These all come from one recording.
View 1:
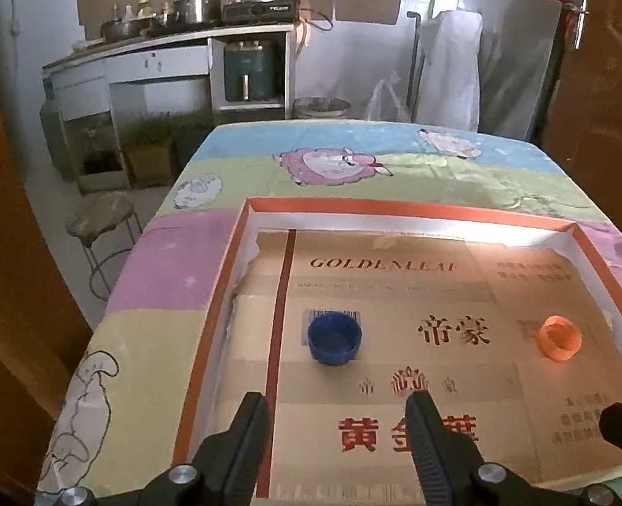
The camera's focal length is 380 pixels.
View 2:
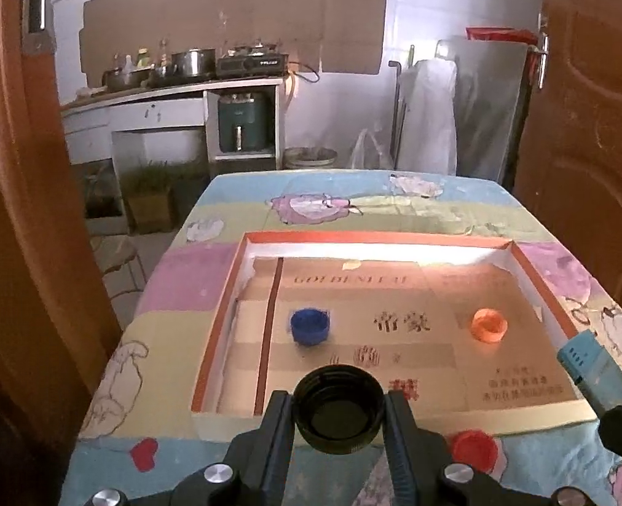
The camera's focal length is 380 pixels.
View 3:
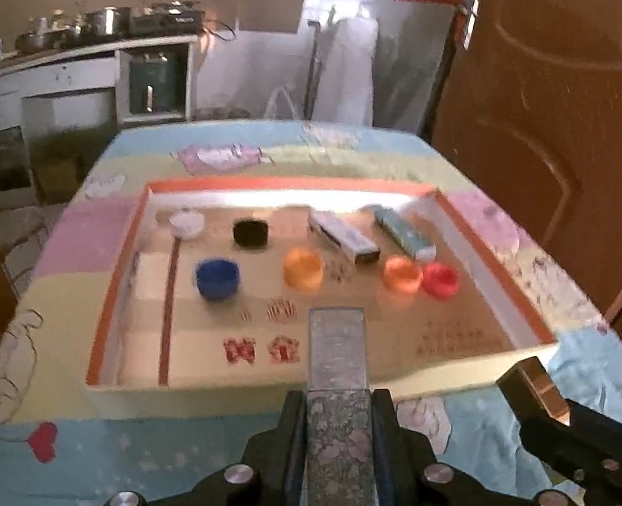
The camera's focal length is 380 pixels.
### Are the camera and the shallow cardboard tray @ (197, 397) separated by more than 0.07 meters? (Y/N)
Y

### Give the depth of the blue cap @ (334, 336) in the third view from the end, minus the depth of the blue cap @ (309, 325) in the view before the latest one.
-0.08 meters

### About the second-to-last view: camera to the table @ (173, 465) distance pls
0.20 meters

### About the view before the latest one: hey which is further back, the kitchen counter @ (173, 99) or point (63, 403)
The kitchen counter @ (173, 99)

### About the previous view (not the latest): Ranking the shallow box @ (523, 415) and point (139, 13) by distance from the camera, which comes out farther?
Point (139, 13)

